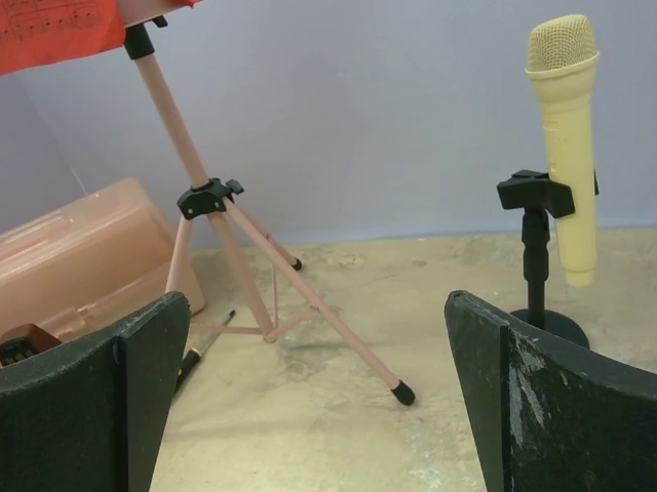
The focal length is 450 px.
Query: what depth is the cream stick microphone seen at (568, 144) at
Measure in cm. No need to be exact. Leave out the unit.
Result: 35
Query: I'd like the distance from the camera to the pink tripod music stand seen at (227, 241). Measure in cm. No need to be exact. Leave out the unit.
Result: 52
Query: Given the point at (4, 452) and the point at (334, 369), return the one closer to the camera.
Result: point at (4, 452)
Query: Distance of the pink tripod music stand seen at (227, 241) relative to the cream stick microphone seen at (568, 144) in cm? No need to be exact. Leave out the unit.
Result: 36
